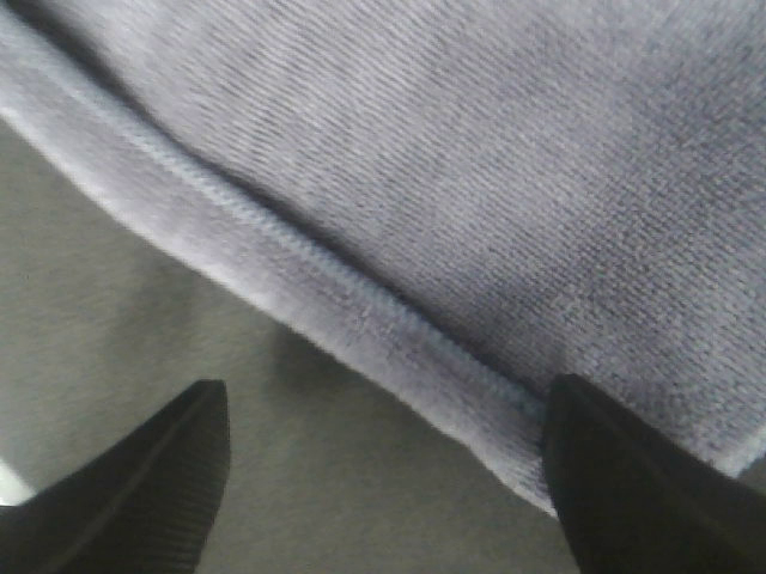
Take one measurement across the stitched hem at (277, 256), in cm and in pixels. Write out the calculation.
Physical size ≈ 2.0 cm
Edge pixels: (245, 300), (297, 230)
Size in pixels = √((297 - 245)² + (300 - 230)²) = 87 px
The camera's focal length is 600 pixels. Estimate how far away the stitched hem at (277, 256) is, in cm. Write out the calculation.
Depth = focal length × physical size / size in pixels = 600 × 2.0 / 87 = 13.8 cm
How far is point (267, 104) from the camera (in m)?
0.124
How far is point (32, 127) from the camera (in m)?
0.127
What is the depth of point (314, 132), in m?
0.125
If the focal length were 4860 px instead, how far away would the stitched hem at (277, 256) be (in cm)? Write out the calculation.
Depth = focal length × physical size / size in pixels = 4860 × 2.0 / 87 = 111.7 cm
